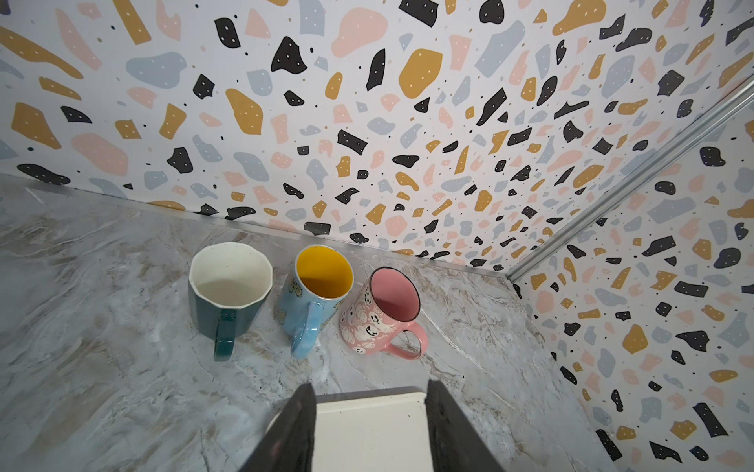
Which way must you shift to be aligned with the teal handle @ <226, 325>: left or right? left
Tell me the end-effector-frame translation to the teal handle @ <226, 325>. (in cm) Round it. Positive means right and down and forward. (-15, 10, 15)
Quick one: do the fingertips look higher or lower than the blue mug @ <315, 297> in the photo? Lower.
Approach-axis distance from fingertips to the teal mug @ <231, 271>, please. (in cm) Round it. 23
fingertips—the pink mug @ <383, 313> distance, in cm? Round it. 27
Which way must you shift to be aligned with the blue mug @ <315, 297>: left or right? left
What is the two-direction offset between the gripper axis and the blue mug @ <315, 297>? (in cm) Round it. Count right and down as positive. (-7, 11)
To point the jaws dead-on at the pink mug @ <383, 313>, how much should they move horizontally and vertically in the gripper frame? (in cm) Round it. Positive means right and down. (2, 15)
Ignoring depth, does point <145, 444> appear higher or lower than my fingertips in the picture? Lower.
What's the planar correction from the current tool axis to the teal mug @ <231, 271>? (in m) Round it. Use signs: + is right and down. (-0.18, 0.09)
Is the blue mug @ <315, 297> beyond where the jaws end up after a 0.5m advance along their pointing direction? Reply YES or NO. NO.
